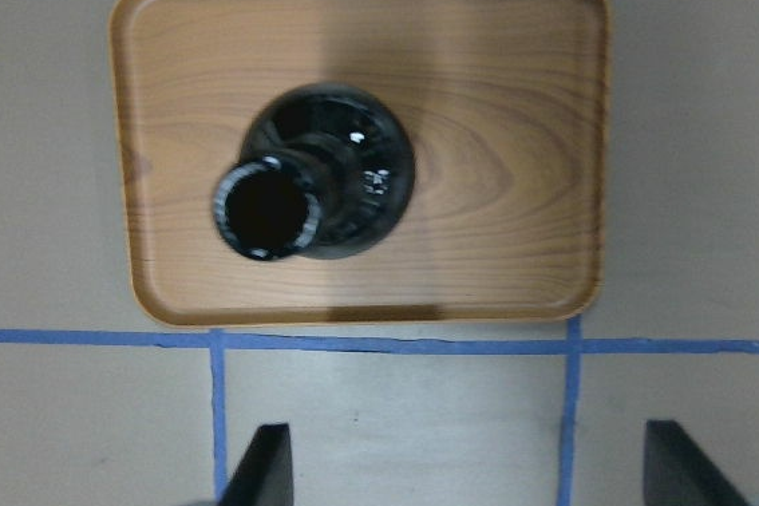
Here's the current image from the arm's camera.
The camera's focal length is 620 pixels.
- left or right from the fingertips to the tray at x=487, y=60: Right.
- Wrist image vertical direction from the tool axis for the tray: Up.
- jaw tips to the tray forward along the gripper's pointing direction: 246 mm.
